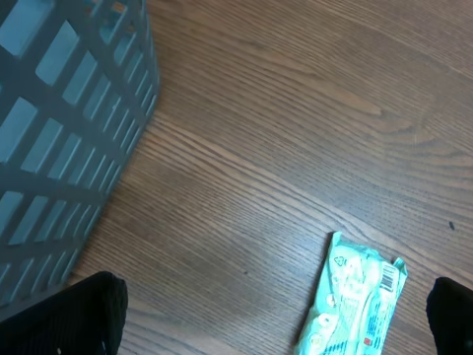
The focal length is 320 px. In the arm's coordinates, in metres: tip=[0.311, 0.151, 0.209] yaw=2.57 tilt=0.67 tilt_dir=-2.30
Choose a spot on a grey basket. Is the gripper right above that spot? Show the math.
Grey basket: at (58, 79)
Where the gripper would land: (244, 258)
Error right in the picture ≈ -0.092 m
Error up in the picture ≈ 0.085 m
Picture right, in the arm's axes = (cos(yaw), sin(yaw)) = (cos(2.57), sin(2.57)) = (-0.841, 0.541)
Picture up, in the arm's axes = (-sin(yaw), cos(yaw)) = (-0.541, -0.841)
Move = error right * picture right + error up * picture up = -0.092 * (-0.841, 0.541) + 0.085 * (-0.541, -0.841) = (0.031, -0.121) m
New position = tip + move = (0.311, 0.151) + (0.031, -0.121) = (0.342, 0.030) m
Length of the move = sqrt(0.031^2 + (-0.121)^2) = 0.125 m
Lined up (within 0.02 m)? 0.125 >= 0.02, so no
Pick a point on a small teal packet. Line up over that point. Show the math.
Small teal packet: at (361, 286)
Where the gripper would land: (244, 258)
Error right in the picture ≈ 0.106 m
Error up in the picture ≈ -0.023 m
Picture right, in the arm's axes = (cos(yaw), sin(yaw)) = (cos(2.57), sin(2.57)) = (-0.841, 0.541)
Picture up, in the arm's axes = (-sin(yaw), cos(yaw)) = (-0.541, -0.841)
Move = error right * picture right + error up * picture up = 0.106 * (-0.841, 0.541) + (-0.023) * (-0.541, -0.841) = (-0.077, 0.077) m
New position = tip + move = (0.311, 0.151) + (-0.077, 0.077) = (0.234, 0.228) m
Length of the move = sqrt((-0.077)^2 + 0.077^2) = 0.109 m
Lined up to begin with (within 0.02 m)? 0.109 >= 0.02, so no
